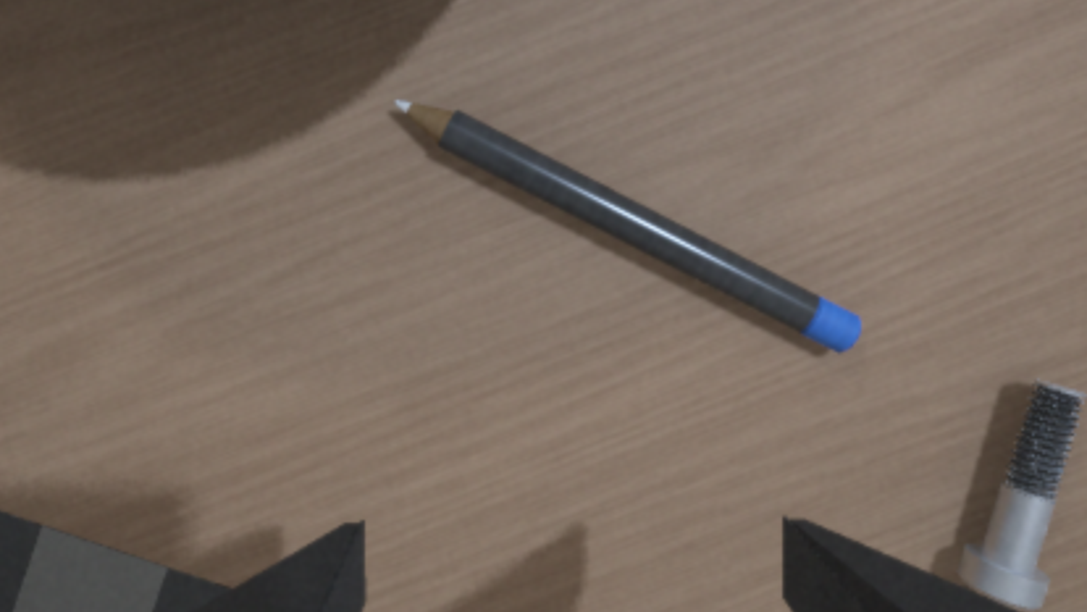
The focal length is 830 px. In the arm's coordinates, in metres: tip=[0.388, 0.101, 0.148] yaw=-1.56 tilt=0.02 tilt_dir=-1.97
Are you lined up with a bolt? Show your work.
Bolt: at (1025, 502)
Where the gripper would land: (550, 441)
Error right in the picture: about 0.112 m
Error up in the picture: about -0.012 m
Picture right, in the arm's axes = (cos(yaw), sin(yaw)) = (cos(-1.56), sin(-1.56)) = (0.011, -1.000)
Picture up, in the arm's axes = (-sin(yaw), cos(yaw)) = (1.000, 0.011)
Move = error right * picture right + error up * picture up = 0.112 * (0.011, -1.000) + (-0.012) * (1.000, 0.011) = (-0.011, -0.112) m
Target = tip + move = (0.388, 0.101) + (-0.011, -0.112) = (0.377, -0.011) m
Distance to move = sqrt((-0.011)^2 + (-0.112)^2) = 0.113 m
Lined up (within 0.02 m)? 0.113 >= 0.02, so no
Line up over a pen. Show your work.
Pen: at (636, 224)
Where the gripper would land: (550, 441)
Error right in the picture: about 0.020 m
Error up in the picture: about 0.054 m
Picture right, in the arm's axes = (cos(yaw), sin(yaw)) = (cos(-1.56), sin(-1.56)) = (0.011, -1.000)
Picture up, in the arm's axes = (-sin(yaw), cos(yaw)) = (1.000, 0.011)
Move = error right * picture right + error up * picture up = 0.020 * (0.011, -1.000) + 0.054 * (1.000, 0.011) = (0.054, -0.019) m
Target = tip + move = (0.388, 0.101) + (0.054, -0.019) = (0.442, 0.082) m
Distance to move = sqrt(0.054^2 + (-0.019)^2) = 0.057 m
Lined up to begin with (within 0.02 m)? 0.057 >= 0.02, so no
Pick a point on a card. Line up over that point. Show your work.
Card: at (6, 610)
Where the gripper would land: (550, 441)
Error right in the picture: about -0.135 m
Error up in the picture: about -0.041 m
Picture right, in the arm's axes = (cos(yaw), sin(yaw)) = (cos(-1.56), sin(-1.56)) = (0.011, -1.000)
Picture up, in the arm's axes = (-sin(yaw), cos(yaw)) = (1.000, 0.011)
Move = error right * picture right + error up * picture up = -0.135 * (0.011, -1.000) + (-0.041) * (1.000, 0.011) = (-0.042, 0.135) m
Target = tip + move = (0.388, 0.101) + (-0.042, 0.135) = (0.346, 0.236) m
Distance to move = sqrt((-0.042)^2 + 0.135^2) = 0.141 m
Lined up to begin with (within 0.02 m)? 0.141 >= 0.02, so no
